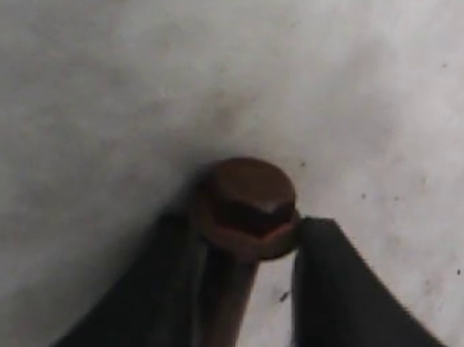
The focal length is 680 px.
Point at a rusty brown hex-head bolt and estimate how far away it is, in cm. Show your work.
Location: (244, 211)
Opposite edges: (190, 209), (296, 209)
Size in pixels = 296 - 190 = 106 px
Real size ~ 1.7 cm
Depth = focal length * real size / size in pixels = 680 * 1.7 / 106 = 10.9 cm
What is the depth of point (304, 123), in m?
0.12
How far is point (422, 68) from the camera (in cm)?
12.8
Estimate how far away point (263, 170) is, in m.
0.11
